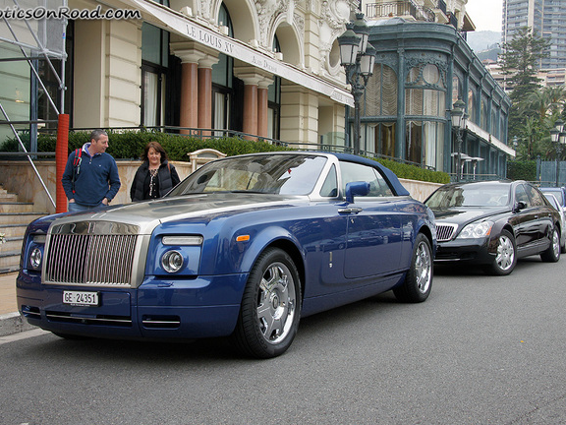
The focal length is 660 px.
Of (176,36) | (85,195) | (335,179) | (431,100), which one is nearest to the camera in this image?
(335,179)

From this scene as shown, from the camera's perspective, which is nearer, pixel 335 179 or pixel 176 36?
pixel 335 179

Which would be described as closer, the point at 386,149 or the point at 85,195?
the point at 85,195

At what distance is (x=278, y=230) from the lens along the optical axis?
16.8 ft

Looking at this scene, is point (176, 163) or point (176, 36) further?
point (176, 36)

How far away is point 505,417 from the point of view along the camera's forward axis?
12.2 feet

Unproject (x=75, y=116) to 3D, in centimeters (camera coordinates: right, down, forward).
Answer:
(-496, -229, 1588)

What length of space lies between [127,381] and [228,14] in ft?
62.8

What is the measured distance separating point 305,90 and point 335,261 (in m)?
21.2

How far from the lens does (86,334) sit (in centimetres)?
477

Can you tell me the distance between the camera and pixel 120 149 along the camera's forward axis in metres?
13.2

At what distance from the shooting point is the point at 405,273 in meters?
7.45

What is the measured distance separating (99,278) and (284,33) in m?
21.8

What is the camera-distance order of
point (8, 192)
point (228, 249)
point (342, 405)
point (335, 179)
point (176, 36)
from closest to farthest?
point (342, 405)
point (228, 249)
point (335, 179)
point (8, 192)
point (176, 36)

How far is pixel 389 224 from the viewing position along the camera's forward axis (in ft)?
22.7

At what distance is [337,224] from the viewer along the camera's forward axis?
594 centimetres

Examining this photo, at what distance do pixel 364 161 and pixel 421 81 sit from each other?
27.7 metres

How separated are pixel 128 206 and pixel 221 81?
17.8m

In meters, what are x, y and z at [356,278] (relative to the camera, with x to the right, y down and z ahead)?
(0.69, 0.62, 6.23)

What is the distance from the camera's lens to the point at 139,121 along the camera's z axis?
1697 centimetres

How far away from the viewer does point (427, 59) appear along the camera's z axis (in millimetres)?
33540

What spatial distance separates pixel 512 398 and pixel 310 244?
204cm

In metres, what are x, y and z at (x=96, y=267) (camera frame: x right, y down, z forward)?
(-1.31, 0.38, 4.67)
